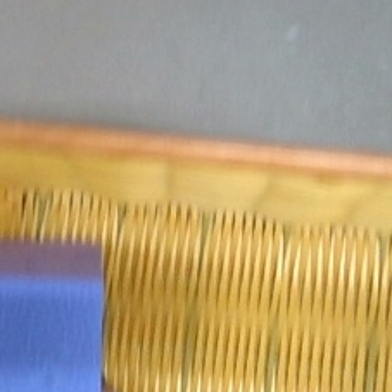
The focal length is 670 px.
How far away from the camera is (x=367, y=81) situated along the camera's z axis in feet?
1.154

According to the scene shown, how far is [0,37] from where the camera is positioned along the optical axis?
1.092 ft

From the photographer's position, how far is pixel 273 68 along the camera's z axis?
347 mm

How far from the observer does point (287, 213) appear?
0.331 m

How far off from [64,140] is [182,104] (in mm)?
92

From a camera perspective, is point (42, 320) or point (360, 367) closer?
point (42, 320)

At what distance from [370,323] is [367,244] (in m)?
0.040

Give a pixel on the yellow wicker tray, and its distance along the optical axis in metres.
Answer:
[292,306], 0.354 metres

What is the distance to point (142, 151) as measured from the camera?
0.272 m

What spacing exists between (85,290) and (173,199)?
72mm

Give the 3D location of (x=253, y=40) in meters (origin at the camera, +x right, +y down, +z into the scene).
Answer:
(0.027, -0.078, 0.345)

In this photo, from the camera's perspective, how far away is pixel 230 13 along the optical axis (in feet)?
1.124

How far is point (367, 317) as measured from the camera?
1.174 ft

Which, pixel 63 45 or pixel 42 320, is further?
pixel 63 45

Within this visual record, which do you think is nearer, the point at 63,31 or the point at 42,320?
the point at 42,320

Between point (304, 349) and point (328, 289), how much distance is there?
0.034 meters

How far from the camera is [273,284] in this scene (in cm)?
35.1

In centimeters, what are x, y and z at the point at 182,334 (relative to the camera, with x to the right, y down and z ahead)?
(-0.8, 7.1, 35.0)
